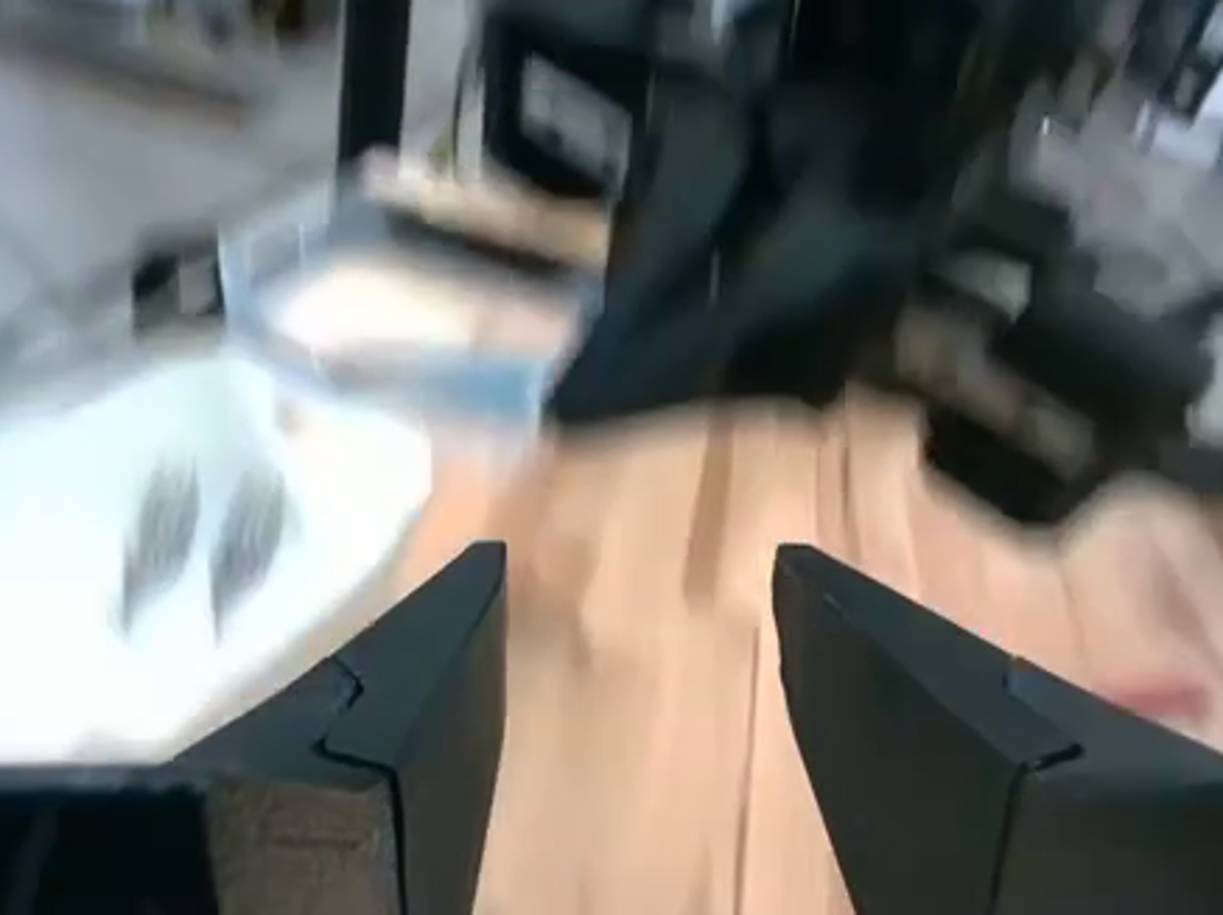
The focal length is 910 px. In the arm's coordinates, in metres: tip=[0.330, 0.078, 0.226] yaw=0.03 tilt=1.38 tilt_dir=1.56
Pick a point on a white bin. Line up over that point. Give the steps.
White bin: pixel (79, 569)
Spot straight below the gripper: below the picture
Offset right in the picture ~ -0.177 m
Offset up in the picture ~ 0.213 m
Picture right, in the arm's axes = (cos(yaw), sin(yaw)) = (cos(0.03), sin(0.03)) = (1.000, 0.030)
Picture up, in the arm's axes = (-sin(yaw), cos(yaw)) = (-0.030, 1.000)
Move = offset right * picture right + offset up * picture up = -0.177 * (1.000, 0.030) + 0.213 * (-0.030, 1.000) = (-0.183, 0.208) m
Goal = tip + move = (0.330, 0.078) + (-0.183, 0.208) = (0.147, 0.286) m
Length of the move = sqrt((-0.183)**2 + 0.208**2) = 0.277 m
Lined up before moving (within 0.02 m)? 0.277 >= 0.02, so no
